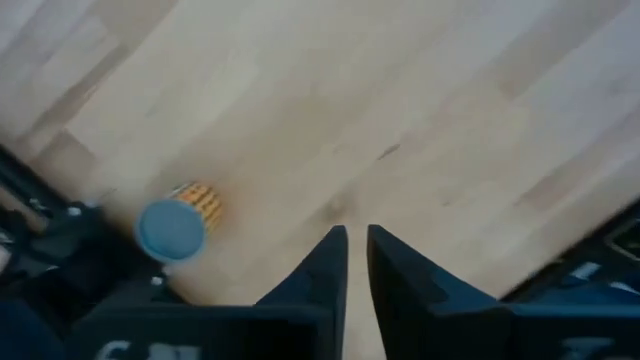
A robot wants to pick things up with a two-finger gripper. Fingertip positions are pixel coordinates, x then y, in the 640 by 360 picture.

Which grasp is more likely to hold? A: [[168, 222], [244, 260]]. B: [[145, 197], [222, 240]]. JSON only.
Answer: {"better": "B", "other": "finger_hits_object"}

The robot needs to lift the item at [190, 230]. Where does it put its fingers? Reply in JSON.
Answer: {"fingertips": [[152, 189], [217, 247]]}

